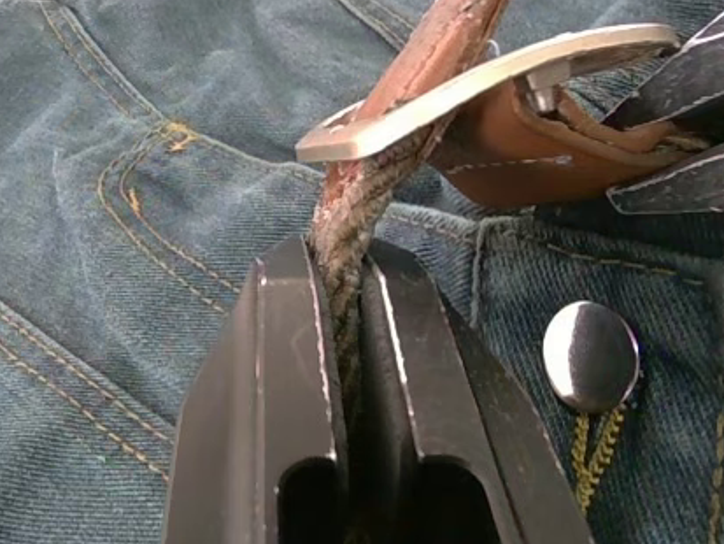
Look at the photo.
1. How far would I have to move to get from the buckle seen at column 484, row 85 to the metal button seen at column 589, row 358 in a straight line in centimetres? Just the number.
4.7
2. What's the actual width across the metal button seen at column 589, row 358 in centimetres? Just the number.
1.4
3. Now determine: the buckle seen at column 484, row 85 or the metal button seen at column 589, row 358, which is farther from the camera?
metal button
4. I want to know how far the braided belt seen at column 339, row 216 is from the camera. Give it in centimetres. Just the number.
7.7
